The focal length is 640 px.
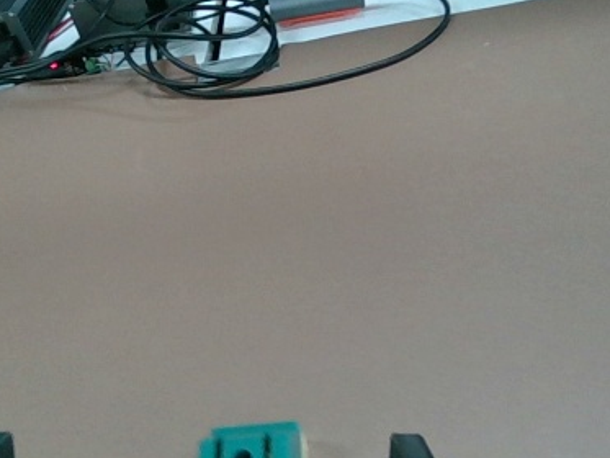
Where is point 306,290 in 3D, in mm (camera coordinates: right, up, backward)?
(0, -38, -391)

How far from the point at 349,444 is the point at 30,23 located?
57.8 centimetres

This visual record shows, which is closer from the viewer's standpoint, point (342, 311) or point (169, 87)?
point (342, 311)

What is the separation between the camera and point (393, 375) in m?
0.341

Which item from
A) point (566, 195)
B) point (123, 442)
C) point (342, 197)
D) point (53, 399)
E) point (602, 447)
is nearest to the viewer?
point (602, 447)

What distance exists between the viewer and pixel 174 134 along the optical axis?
0.531 meters

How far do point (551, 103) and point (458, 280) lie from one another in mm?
182

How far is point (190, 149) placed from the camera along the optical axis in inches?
20.16

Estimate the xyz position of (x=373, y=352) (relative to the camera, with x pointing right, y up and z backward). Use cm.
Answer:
(3.7, -6.8, -35.3)

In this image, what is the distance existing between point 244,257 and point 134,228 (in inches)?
3.71

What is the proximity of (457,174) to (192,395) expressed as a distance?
0.759ft

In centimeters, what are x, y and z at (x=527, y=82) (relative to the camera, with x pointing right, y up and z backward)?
(17.0, 11.3, -50.3)

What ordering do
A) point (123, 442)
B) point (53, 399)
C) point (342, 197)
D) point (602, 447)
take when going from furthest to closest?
1. point (342, 197)
2. point (53, 399)
3. point (123, 442)
4. point (602, 447)

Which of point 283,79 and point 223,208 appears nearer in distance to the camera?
point 223,208

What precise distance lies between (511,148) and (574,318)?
0.147 meters

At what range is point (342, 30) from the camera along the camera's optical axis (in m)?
0.611

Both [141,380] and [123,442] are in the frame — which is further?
[141,380]

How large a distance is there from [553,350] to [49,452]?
276mm

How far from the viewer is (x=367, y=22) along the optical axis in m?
0.610

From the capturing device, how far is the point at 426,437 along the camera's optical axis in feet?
1.031

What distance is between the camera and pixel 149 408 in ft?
1.142

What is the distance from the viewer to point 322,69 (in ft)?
1.845

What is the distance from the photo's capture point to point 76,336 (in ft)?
1.289
